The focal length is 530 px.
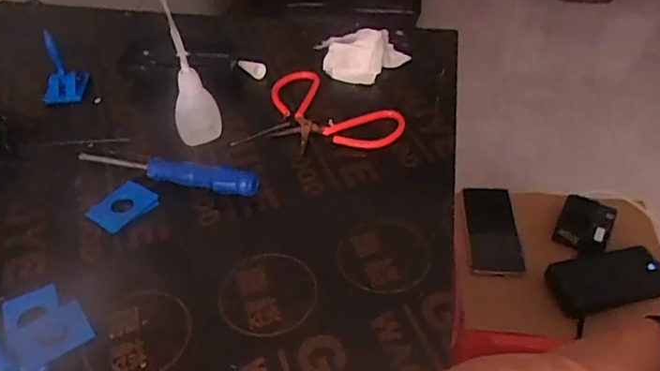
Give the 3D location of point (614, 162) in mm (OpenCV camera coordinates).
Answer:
(788, -64, 1473)

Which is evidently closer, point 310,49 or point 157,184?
point 157,184

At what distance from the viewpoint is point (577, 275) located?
0.72 meters

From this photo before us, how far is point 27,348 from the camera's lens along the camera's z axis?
12.51 inches

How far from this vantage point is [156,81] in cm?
50.3

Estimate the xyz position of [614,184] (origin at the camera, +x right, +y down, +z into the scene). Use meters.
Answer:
(0.795, -0.004, 1.487)

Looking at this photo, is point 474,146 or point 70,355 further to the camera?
point 474,146

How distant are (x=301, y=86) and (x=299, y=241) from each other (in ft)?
0.61

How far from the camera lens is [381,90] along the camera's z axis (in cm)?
49.5

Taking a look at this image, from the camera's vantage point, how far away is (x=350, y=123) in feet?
1.50

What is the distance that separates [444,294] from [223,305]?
0.14 m

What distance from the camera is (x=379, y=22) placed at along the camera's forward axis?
2.05m

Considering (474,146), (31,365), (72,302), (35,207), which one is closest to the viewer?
(31,365)

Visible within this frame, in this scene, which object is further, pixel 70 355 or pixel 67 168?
pixel 67 168

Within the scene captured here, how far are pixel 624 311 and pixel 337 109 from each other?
1.642 ft

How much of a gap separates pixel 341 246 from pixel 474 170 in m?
1.16

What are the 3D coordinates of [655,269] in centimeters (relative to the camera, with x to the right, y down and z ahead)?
(44.6, 11.5, 72.8)

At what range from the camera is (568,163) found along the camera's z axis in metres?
1.48

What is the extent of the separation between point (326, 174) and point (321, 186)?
14 millimetres

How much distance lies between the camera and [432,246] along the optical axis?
369mm

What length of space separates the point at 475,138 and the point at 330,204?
1.15 m

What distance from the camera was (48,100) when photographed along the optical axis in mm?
507

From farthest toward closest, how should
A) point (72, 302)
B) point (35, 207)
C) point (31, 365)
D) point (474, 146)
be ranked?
point (474, 146)
point (35, 207)
point (72, 302)
point (31, 365)
